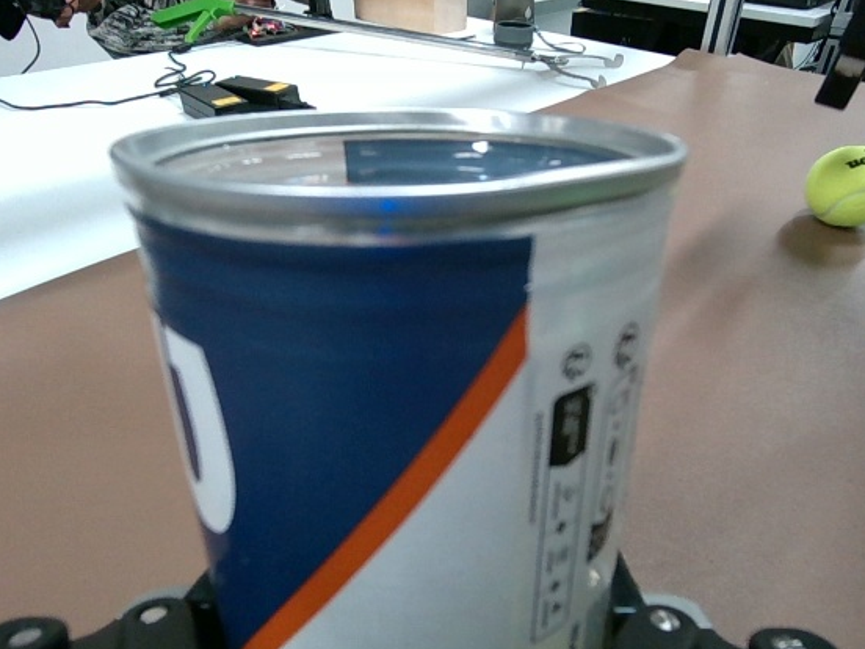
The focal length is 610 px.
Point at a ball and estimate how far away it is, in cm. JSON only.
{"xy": [853, 184], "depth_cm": 49.6}
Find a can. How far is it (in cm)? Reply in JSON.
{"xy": [403, 298], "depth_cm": 6.8}
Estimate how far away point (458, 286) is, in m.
0.068
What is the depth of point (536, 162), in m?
0.116
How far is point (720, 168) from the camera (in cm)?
63.6
